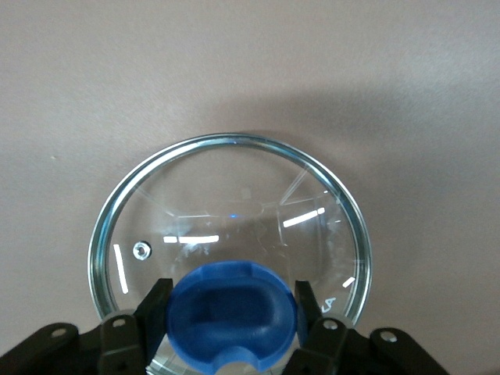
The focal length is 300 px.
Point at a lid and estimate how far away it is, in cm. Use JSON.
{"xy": [216, 197], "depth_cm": 19.3}
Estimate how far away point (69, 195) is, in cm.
20.1
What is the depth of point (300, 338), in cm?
13.4
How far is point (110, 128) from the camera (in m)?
0.193
